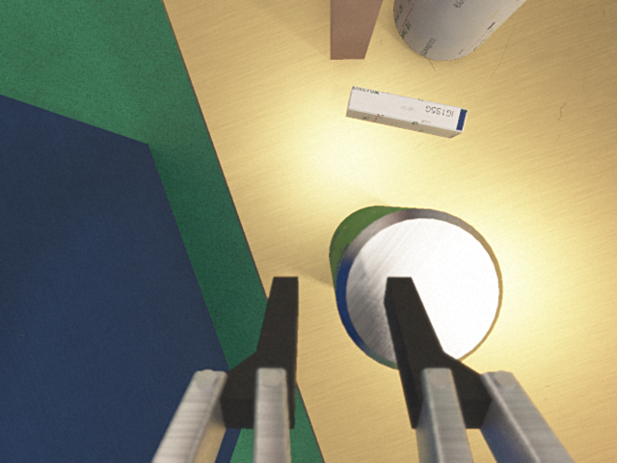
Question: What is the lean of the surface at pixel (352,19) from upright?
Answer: Around 0 deg

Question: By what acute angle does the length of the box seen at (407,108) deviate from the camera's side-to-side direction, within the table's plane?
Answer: Around 12 deg

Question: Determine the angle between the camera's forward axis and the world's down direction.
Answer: Around 5 deg

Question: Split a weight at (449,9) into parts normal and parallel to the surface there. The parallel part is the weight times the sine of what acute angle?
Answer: Around 90 deg

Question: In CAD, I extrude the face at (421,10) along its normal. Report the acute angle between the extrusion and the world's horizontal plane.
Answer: Around 0 deg

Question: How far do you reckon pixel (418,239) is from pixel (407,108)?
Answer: Around 0.122 meters

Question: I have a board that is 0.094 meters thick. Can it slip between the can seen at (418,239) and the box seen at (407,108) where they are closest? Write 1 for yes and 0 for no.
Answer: 0

